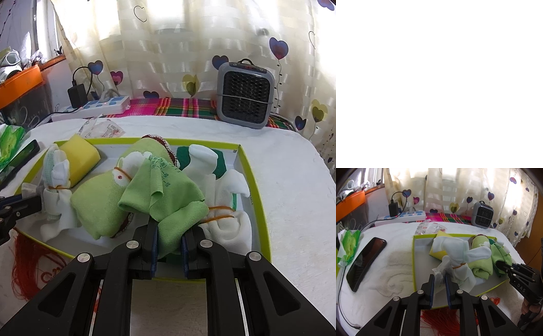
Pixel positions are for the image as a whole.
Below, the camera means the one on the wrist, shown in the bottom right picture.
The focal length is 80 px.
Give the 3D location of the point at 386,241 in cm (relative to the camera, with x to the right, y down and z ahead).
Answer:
(-15.3, -4.2, 19.5)

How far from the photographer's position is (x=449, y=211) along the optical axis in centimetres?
42.4

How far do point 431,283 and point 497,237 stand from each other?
0.391 meters

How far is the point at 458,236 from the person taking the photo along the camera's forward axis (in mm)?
202

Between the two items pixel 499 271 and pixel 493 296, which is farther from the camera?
pixel 499 271

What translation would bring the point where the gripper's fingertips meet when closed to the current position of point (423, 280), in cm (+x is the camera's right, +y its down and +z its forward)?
(-2.9, 1.1, 0.8)

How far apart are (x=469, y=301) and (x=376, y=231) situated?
329mm

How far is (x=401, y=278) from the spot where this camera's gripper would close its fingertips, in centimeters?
7.5

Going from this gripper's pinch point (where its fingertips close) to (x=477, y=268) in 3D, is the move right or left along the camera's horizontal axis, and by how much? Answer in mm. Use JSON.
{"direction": "right", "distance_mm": 72}

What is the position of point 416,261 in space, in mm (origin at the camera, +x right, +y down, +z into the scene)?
(-49, 12, 165)

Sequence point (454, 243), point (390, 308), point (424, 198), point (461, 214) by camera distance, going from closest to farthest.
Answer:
1. point (390, 308)
2. point (454, 243)
3. point (424, 198)
4. point (461, 214)

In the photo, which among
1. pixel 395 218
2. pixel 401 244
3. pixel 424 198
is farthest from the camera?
pixel 424 198

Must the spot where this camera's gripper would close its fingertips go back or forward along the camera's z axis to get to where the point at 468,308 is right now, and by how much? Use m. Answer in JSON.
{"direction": "back", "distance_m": 0.079}

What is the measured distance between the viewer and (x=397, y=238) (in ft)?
0.693

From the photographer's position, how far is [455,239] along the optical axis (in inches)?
4.80

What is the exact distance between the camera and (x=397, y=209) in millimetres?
283

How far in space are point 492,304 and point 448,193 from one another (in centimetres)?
47.2

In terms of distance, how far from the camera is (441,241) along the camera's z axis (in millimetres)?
123

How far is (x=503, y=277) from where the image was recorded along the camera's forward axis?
16.0cm

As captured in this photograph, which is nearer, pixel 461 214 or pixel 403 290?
pixel 403 290

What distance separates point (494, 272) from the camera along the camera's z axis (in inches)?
6.59

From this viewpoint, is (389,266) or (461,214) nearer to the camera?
(389,266)

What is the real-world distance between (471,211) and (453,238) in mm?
439

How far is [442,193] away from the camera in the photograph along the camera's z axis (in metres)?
0.324

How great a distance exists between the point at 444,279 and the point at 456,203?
438 millimetres

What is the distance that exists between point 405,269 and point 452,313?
0.124 meters

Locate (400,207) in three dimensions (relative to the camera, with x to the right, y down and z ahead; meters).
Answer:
(-0.215, -0.268, 0.344)
